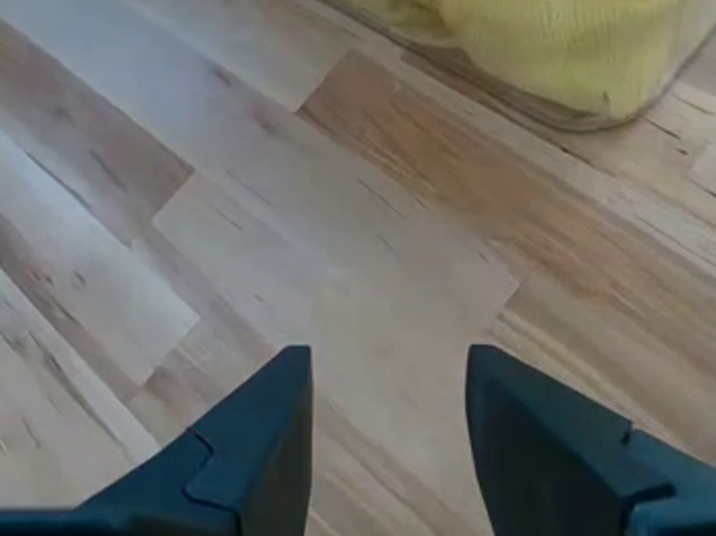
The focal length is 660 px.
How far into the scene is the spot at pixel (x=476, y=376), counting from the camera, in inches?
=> 4.0 in from the camera.
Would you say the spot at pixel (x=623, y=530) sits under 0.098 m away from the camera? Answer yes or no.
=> yes
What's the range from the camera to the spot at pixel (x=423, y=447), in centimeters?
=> Around 22.2 cm.
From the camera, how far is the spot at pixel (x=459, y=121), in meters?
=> 0.261 m from the camera.
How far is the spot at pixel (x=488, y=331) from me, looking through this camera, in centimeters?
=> 23.0 cm.
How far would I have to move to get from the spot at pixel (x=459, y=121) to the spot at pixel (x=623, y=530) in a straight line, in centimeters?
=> Estimated: 21.6 cm.
